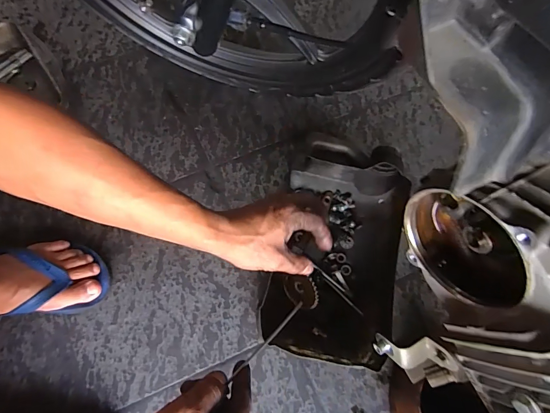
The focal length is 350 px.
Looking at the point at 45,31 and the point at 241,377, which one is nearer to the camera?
the point at 241,377

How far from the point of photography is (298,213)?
0.37 meters

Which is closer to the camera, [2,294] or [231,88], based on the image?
[2,294]

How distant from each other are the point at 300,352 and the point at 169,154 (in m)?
0.39

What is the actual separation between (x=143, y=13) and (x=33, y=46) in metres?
0.23

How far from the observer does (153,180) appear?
0.32 metres

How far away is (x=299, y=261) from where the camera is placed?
1.257 ft

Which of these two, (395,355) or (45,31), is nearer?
(395,355)

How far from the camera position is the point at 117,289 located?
504 millimetres

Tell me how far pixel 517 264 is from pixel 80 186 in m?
0.33

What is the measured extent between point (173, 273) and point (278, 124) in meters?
0.32

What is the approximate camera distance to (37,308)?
0.45 meters

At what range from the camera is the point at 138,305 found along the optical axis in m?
0.50

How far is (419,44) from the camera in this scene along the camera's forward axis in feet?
0.44

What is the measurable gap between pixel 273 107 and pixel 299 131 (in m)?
0.07

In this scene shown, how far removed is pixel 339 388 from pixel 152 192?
0.38 m

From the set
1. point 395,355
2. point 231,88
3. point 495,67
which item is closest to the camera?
point 495,67

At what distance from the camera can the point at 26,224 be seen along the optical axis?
0.52 m

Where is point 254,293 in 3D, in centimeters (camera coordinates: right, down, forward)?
(-3.3, 13.4, 52.8)

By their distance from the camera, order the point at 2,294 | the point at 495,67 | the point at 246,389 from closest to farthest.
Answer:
the point at 495,67, the point at 246,389, the point at 2,294

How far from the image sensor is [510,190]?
0.20 metres

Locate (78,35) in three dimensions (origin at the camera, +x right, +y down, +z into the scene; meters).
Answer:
(-0.389, -0.337, 0.663)

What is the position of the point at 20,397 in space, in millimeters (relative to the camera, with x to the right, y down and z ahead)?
(-355, 267, 440)
